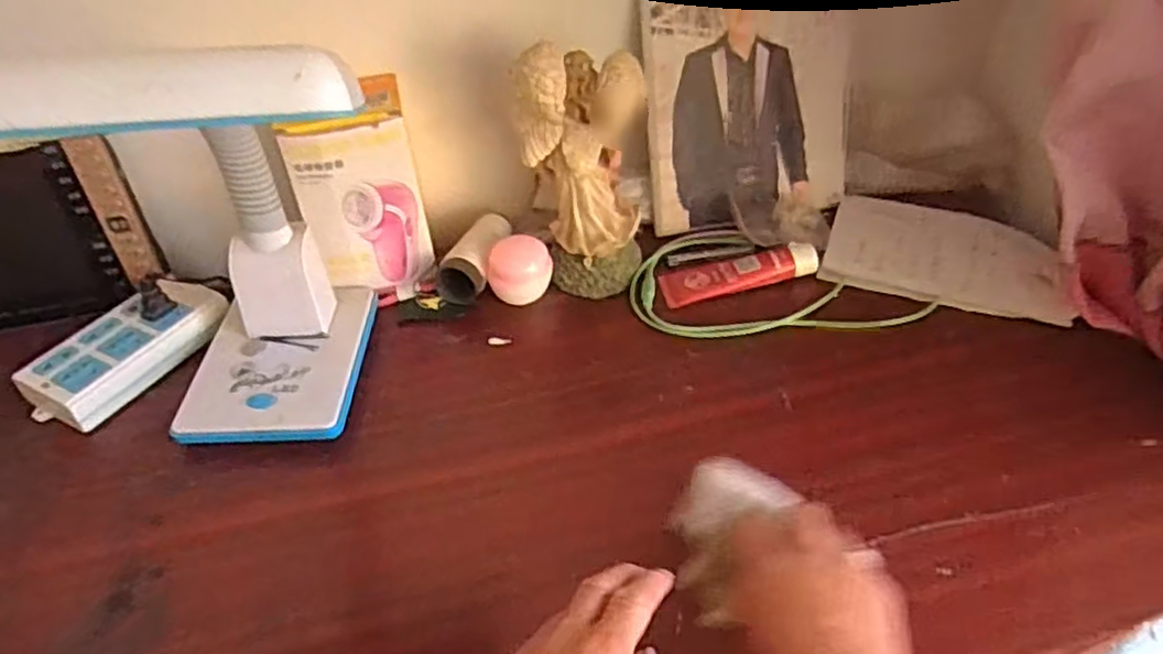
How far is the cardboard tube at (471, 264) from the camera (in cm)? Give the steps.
Edges: (493, 212), (449, 302)
True span ≈ 9.3 cm
Span in the image = √((493 − 449)² + (302 − 212)²) = 100 px
Focal length ≈ 770 px
Depth = focal length × true span ÷ span in the image = 770 × 9.3 ÷ 100 = 71.6 cm
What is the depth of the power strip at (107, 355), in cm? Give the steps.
Edges: (30, 417), (220, 293)
True span ≈ 18.8 cm
Span in the image = √((220 − 30)² + (417 − 293)²) = 227 px
Depth = focal length × true span ÷ span in the image = 770 × 18.8 ÷ 227 = 63.8 cm
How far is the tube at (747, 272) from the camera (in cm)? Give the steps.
Edges: (661, 292), (818, 253)
True span ≈ 14.5 cm
Span in the image = √((818 − 661)² + (292 − 253)²) = 162 px
Depth = focal length × true span ÷ span in the image = 770 × 14.5 ÷ 162 = 68.9 cm
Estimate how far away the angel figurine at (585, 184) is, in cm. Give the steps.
Edges: (581, 50), (581, 298)
True span ≈ 20.9 cm
Span in the image = 298 − 50 = 248 px
Depth = focal length × true span ÷ span in the image = 770 × 20.9 ÷ 248 = 64.9 cm
